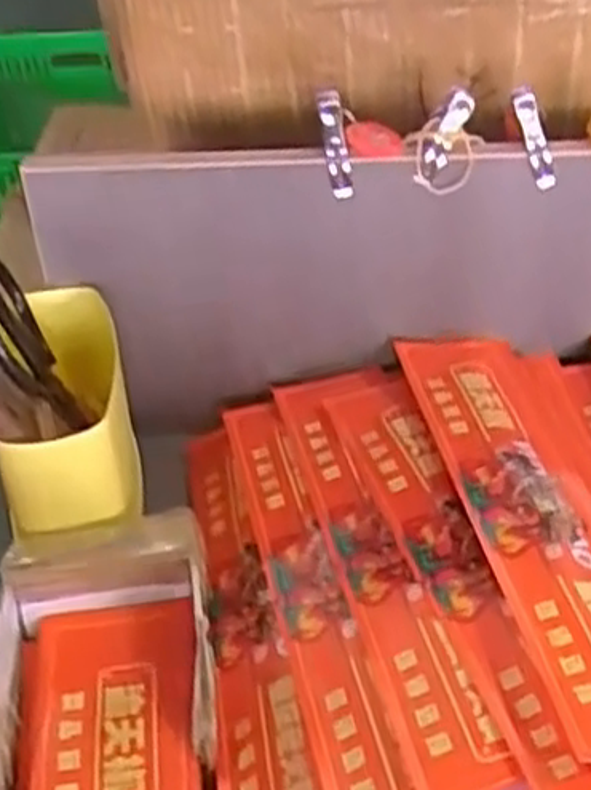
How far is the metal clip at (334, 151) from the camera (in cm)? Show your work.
Endpoints: (327, 90), (344, 199)
Actual size ≈ 6.5 cm
Apparent size = sqrt((344 - 327)^2 + (199 - 90)^2) = 110 px
Focal length ≈ 1040 px
Depth = focal length * actual size / apparent size = 1040 * 6.5 / 110 = 61.5 cm
